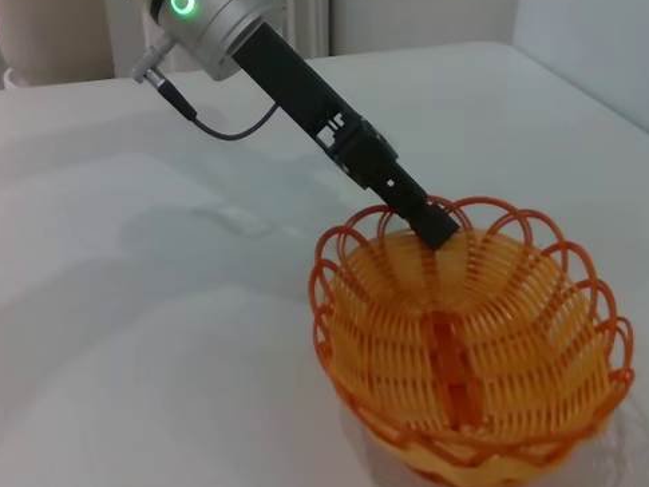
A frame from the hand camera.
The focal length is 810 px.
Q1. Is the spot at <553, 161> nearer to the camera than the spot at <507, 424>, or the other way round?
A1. spot at <507, 424>

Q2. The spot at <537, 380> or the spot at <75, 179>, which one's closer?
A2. spot at <537, 380>

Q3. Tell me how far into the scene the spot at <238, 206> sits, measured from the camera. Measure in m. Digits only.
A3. 0.508

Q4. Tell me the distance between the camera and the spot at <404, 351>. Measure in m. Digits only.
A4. 0.386

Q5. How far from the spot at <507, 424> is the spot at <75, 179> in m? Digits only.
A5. 0.333

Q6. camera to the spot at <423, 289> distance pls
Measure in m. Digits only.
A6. 0.411

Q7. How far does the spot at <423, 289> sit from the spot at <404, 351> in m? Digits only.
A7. 0.040

